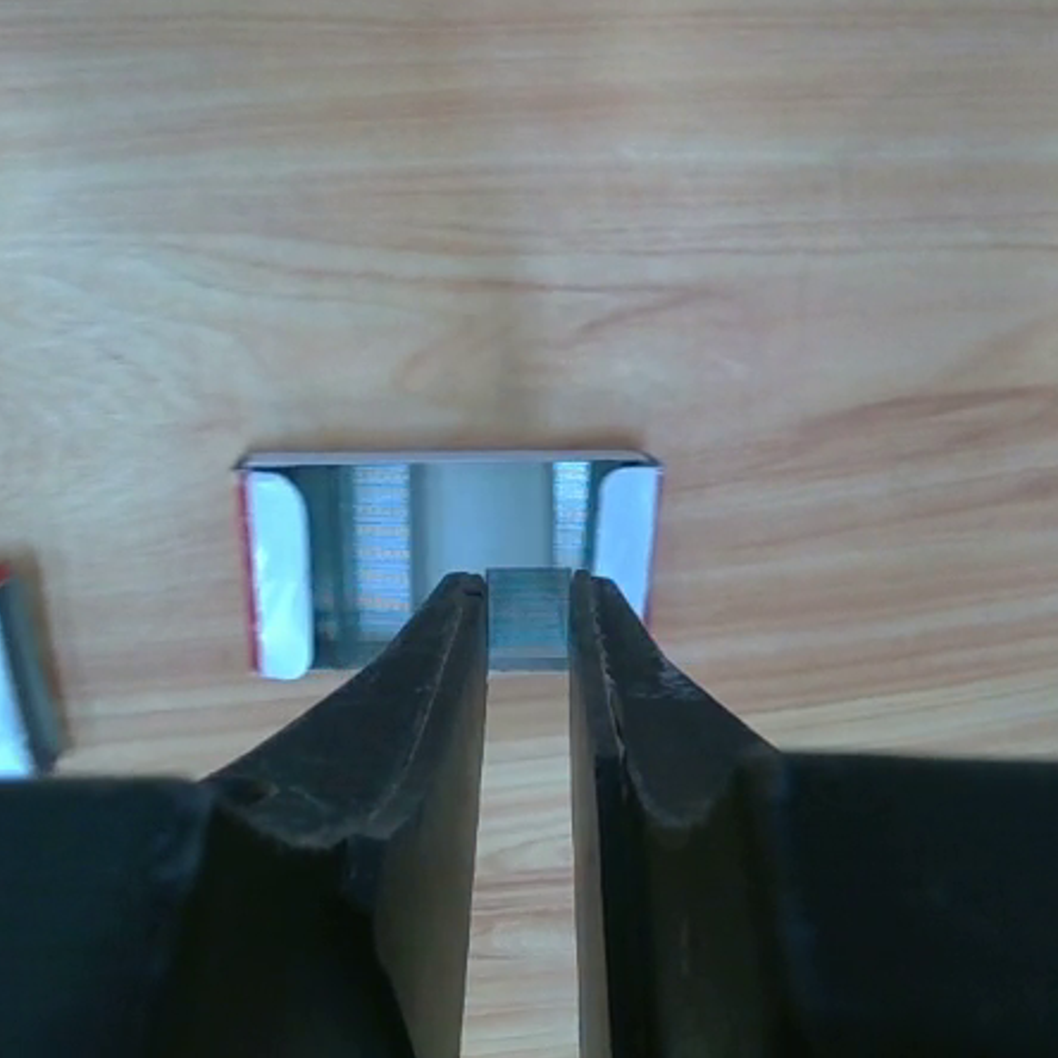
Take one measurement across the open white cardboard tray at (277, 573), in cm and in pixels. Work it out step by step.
Real size ≈ 6.7 cm
Edge pixels: (249, 566), (652, 561)
Size in the image = √((652 − 249)² + (566 − 561)²) = 403 px
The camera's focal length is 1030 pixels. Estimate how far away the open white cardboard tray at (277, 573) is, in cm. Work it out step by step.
Depth = focal length × real size ÷ size in the image = 1030 × 6.7 ÷ 403 = 17.1 cm
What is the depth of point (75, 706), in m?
0.19
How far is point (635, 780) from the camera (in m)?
0.08
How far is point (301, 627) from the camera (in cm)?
17.2
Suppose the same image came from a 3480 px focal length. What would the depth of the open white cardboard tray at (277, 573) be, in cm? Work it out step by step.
Depth = focal length × real size ÷ size in the image = 3480 × 6.7 ÷ 403 = 57.9 cm
